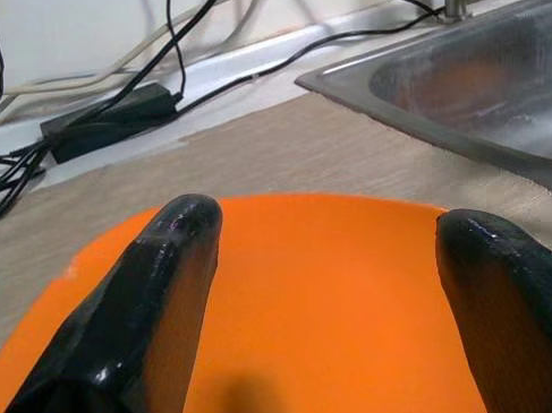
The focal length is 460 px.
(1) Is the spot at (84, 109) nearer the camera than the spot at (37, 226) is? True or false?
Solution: false
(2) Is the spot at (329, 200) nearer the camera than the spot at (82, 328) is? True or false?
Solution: false
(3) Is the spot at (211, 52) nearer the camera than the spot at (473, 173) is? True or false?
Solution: false
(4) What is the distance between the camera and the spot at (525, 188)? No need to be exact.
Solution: 255 mm
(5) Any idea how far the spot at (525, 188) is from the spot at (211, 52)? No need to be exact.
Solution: 400 mm
